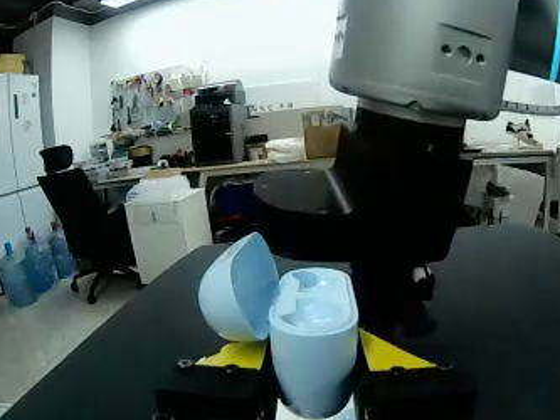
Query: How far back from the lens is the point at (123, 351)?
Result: The z-distance from the camera to the point at (123, 351) is 35.1 cm.
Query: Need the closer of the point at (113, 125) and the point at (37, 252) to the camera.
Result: Between the point at (113, 125) and the point at (37, 252), the one more in the foreground is the point at (37, 252).
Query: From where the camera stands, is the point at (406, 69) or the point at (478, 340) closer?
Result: Checking the point at (406, 69) against the point at (478, 340), the one with less depth is the point at (406, 69).
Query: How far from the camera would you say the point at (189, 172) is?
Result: The depth at the point at (189, 172) is 268.0 cm.
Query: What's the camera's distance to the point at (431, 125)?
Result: Along the camera's viewing axis, the point at (431, 125) is 15.6 cm out.
